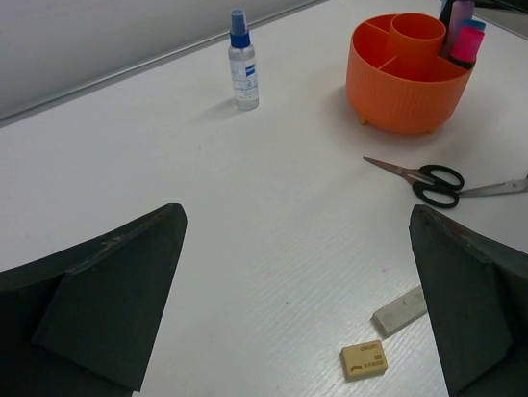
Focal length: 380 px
[INFO] the bottle at (x=242, y=59) offset from the jaw tips along pointing direction: 11.6 inches
[INFO] the scissors at (x=421, y=179) side relative to gripper (left/right): Right
[INFO] end effector lateral offset to the orange tub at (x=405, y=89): 4.3 inches to the right
[INFO] the beige eraser at (x=364, y=360) from gripper fingertips: 7.9 inches
[INFO] the bottle at (x=242, y=59) side relative to gripper (left/right): Left
